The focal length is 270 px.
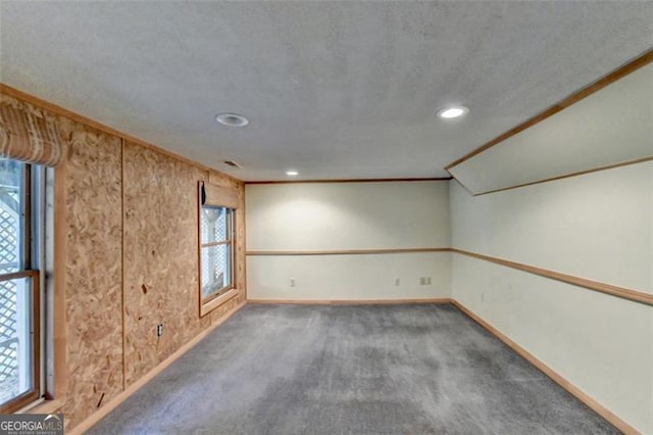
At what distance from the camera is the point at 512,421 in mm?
1914

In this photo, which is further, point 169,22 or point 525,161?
point 525,161

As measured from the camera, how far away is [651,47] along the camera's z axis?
1.15 meters

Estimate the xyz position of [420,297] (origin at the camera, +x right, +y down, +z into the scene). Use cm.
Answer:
(164, 139, 475)

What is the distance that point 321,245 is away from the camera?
4.84 meters

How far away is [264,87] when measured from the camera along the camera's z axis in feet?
4.71

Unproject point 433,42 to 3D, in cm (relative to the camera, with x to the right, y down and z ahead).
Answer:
(43, -70, 109)

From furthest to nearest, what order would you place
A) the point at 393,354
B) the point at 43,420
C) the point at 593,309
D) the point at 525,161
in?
the point at 393,354 > the point at 525,161 > the point at 593,309 > the point at 43,420

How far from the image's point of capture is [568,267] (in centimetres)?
229

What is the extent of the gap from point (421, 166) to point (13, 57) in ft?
12.0

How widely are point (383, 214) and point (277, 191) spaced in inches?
76.0

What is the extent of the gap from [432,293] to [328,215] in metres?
2.26

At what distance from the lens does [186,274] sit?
3117 millimetres

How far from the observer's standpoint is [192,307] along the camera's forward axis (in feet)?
10.6

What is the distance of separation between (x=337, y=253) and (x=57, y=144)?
379 centimetres

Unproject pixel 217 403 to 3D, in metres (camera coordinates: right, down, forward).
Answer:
(-0.85, 1.46, 2.14)

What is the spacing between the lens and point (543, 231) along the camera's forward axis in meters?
2.59

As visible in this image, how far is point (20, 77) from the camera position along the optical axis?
1338mm

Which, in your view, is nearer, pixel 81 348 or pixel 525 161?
pixel 81 348

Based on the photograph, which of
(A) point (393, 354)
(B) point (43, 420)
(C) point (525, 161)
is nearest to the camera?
(B) point (43, 420)

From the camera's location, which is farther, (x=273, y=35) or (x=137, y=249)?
(x=137, y=249)

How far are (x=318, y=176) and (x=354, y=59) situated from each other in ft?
10.3

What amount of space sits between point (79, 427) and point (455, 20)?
3.13m
